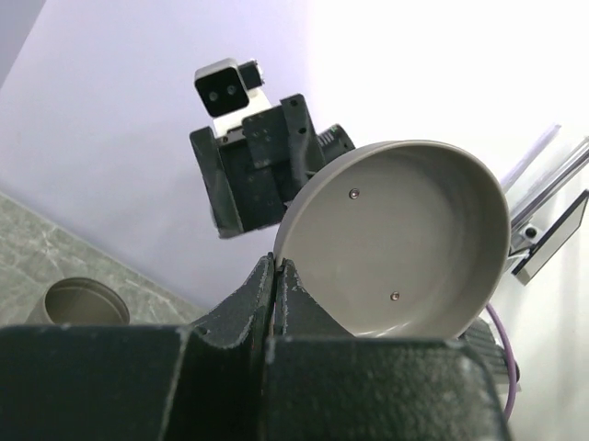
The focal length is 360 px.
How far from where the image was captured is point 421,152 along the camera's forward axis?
154 mm

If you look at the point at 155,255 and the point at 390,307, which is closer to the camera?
the point at 390,307

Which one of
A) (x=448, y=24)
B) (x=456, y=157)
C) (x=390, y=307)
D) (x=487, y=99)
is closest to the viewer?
(x=456, y=157)

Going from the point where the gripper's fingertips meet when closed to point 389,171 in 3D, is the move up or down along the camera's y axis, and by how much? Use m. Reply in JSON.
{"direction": "up", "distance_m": 0.040}

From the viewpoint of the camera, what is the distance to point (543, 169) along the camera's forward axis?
83.5 cm

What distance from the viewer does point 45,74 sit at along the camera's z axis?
26.77 inches

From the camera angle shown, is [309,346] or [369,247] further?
[369,247]

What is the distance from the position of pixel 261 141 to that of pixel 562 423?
57.27 inches

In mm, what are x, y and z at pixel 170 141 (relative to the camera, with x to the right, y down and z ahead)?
(-254, -168, 744)

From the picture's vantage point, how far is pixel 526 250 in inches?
27.44

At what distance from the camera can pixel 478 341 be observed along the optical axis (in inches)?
34.02

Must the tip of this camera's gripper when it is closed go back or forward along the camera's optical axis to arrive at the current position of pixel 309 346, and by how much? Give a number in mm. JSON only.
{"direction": "back", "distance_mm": 117}

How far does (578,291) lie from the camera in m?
0.971

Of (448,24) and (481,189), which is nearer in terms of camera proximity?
(481,189)

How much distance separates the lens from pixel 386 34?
2.300 ft

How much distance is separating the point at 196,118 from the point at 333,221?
2.130ft

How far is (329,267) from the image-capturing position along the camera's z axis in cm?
16.3

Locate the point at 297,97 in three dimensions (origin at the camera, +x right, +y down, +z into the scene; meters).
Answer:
(0.004, -0.108, 0.309)

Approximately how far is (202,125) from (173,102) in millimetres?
71

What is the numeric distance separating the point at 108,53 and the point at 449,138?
2.353ft

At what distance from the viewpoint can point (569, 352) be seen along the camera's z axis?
1.055 m

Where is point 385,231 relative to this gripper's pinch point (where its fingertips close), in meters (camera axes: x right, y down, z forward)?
(0.048, -0.013, 0.017)

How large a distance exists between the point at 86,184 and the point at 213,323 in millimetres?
810

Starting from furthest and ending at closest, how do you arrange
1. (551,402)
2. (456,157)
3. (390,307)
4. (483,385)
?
1. (551,402)
2. (390,307)
3. (456,157)
4. (483,385)

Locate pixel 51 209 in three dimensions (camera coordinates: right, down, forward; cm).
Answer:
(-51.9, -3.0, 76.8)

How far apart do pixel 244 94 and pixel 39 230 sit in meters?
0.594

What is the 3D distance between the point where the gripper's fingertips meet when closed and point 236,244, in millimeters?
706
